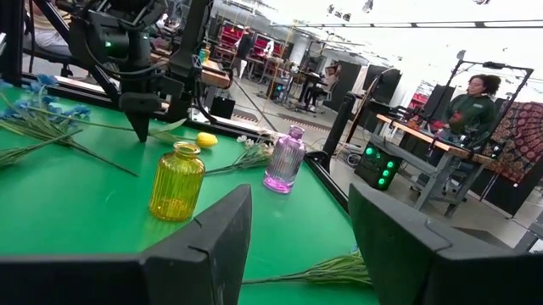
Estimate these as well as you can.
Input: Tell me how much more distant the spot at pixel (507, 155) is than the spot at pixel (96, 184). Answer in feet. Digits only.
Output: 11.8
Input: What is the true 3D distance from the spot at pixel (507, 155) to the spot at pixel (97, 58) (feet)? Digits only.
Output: 17.0
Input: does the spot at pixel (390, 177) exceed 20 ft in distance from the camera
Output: No
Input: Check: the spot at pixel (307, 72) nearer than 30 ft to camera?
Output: Yes
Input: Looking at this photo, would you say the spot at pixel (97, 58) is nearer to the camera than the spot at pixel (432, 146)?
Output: Yes
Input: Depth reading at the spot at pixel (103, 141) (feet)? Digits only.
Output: 1.7
